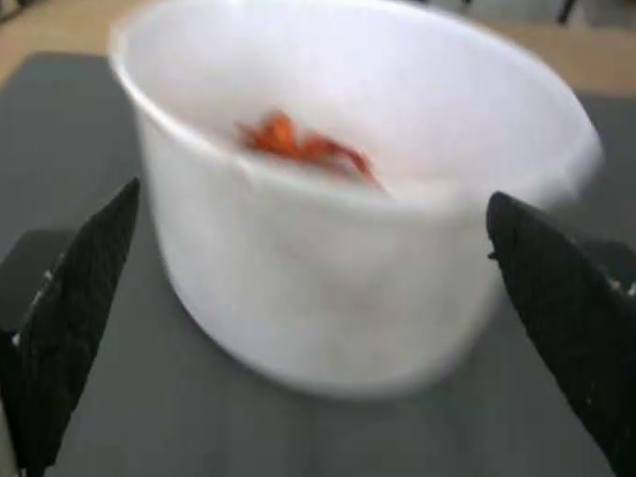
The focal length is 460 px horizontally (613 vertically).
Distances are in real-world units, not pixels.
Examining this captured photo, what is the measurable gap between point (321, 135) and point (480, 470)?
0.208 m

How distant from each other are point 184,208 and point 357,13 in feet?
0.654

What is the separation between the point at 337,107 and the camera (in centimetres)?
35.0

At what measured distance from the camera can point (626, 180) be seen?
423mm

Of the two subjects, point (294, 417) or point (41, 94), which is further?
point (41, 94)

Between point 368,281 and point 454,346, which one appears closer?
point 368,281

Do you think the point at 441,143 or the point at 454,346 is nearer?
the point at 454,346

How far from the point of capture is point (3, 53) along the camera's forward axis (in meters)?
0.443

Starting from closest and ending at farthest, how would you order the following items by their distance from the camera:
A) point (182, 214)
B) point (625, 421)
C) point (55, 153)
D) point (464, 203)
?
1. point (625, 421)
2. point (464, 203)
3. point (182, 214)
4. point (55, 153)

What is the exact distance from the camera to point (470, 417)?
8.77 inches

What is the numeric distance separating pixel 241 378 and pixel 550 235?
5.75 inches

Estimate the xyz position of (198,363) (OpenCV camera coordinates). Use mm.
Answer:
(-57, 44, 216)

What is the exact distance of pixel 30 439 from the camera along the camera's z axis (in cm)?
7.6

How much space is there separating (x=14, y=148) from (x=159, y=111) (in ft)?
0.728

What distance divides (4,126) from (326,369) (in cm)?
30.3

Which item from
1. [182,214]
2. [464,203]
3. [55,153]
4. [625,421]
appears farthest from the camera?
[55,153]

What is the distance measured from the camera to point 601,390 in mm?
99

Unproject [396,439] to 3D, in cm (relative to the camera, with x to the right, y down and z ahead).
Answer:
(3.4, 6.6, 20.8)

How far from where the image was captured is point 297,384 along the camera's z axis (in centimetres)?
21.1

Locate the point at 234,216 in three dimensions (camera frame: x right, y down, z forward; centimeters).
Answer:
(-3.1, -0.6, 16.9)

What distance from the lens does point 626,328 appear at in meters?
0.092

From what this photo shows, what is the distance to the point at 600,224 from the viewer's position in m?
0.365

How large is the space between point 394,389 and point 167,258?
0.400 ft
